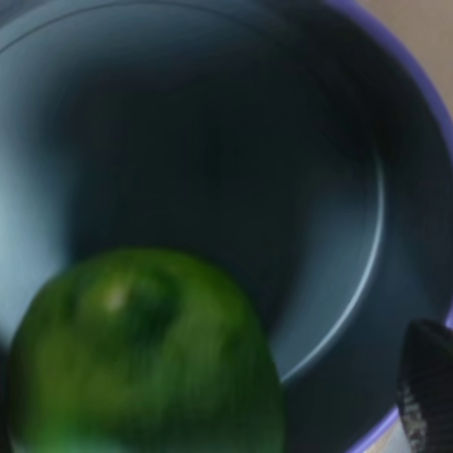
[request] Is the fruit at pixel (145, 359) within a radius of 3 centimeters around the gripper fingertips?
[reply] Yes.
